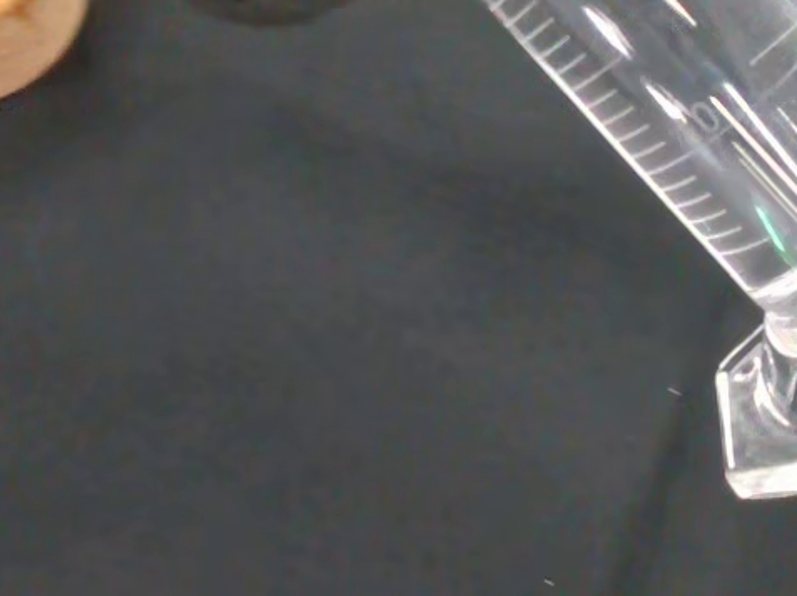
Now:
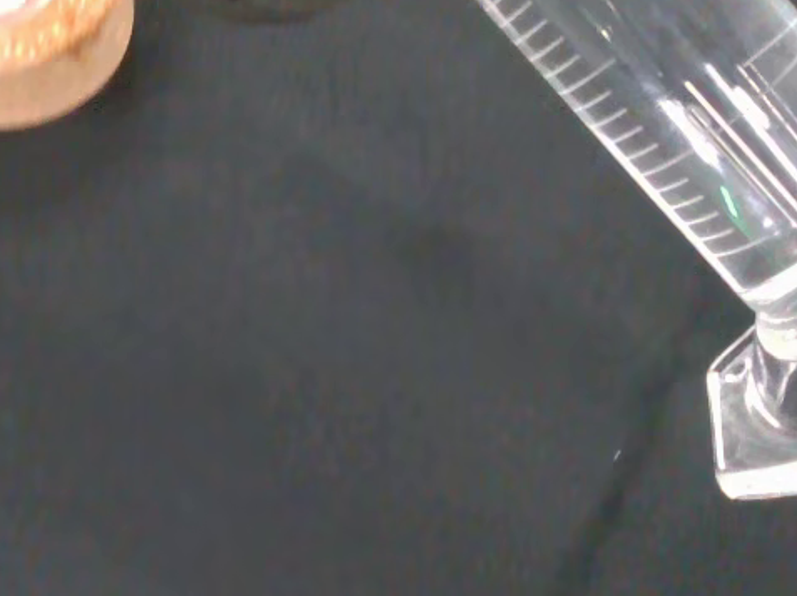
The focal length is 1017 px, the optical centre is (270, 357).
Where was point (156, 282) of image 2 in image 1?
[137, 254]
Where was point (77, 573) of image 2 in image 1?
[77, 577]
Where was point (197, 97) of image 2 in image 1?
[165, 55]
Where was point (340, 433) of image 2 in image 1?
[357, 394]
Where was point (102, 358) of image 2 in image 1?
[86, 340]
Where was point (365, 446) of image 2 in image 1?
[386, 406]
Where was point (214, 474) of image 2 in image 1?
[221, 454]
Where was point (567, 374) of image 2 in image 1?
[606, 305]
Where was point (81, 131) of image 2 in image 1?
[42, 103]
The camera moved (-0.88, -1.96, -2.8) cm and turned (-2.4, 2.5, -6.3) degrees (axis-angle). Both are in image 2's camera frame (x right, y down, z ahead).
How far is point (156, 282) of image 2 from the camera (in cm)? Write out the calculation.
Same point in image 1: (137, 254)
Lens distortion: small
Corrected for the turn = (137, 254) rotated by (2.4, -2.5, 6.3) degrees = (105, 193)
Shift in y = 193 - 282 = -89 px
Pixels from centre = 193 - 357 = -164 px
Depth = (focal length * move down - pixels from centre * move ahead) / shift = (1017 * (-1.96) - (-164) * (-2.8)) / (-89) = (-1993.32 - 459.2) / (-89) = -2452.52 / (-89) = 27.6 cm
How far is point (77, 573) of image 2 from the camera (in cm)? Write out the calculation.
Same point in image 1: (77, 577)
Lens distortion: small
Corrected for the turn = (77, 577) rotated by (2.4, -2.5, 6.3) degrees = (12, 510)
Shift in x = 12 - 77 = -65 px
Pixels from centre = 12 - 270 = -258 px
Depth = (focal length * move right - pixels from centre * move ahead) / shift = (1017 * (-0.88) - (-258) * (-2.8)) / (-65) = (-894.96 - 722.4) / (-65) = -1617.36 / (-65) = 24.9 cm
